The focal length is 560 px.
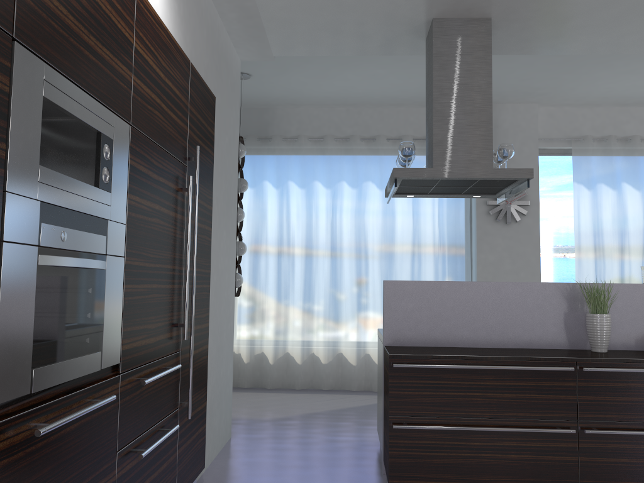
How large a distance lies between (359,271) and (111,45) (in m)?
4.98

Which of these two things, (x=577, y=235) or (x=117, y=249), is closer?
(x=117, y=249)

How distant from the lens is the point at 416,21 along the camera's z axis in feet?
13.4

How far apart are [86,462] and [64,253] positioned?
738 millimetres

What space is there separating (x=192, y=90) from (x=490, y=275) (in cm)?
460

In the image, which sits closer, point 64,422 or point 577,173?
point 64,422

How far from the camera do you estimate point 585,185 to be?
674 cm

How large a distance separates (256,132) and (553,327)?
4.52m

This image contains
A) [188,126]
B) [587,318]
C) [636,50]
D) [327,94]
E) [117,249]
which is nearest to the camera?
[117,249]

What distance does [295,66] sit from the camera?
18.8 feet

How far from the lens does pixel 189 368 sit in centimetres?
303

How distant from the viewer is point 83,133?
201 cm

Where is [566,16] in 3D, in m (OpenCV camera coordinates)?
(1.74, -1.61, 3.98)

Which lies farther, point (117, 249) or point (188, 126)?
point (188, 126)

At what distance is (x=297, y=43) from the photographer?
449 cm

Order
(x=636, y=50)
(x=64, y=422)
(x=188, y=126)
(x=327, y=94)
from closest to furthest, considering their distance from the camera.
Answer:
(x=64, y=422) → (x=188, y=126) → (x=636, y=50) → (x=327, y=94)

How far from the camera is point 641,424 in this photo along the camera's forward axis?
127 inches

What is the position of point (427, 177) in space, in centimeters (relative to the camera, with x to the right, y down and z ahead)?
(75, -45, 395)

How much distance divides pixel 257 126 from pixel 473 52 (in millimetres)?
3612

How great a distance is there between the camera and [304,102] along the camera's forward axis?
6.87m

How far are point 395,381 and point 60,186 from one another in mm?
2265

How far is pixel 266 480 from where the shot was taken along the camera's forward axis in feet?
11.8

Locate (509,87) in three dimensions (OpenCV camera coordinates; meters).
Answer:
(2.11, -1.73, 6.26)
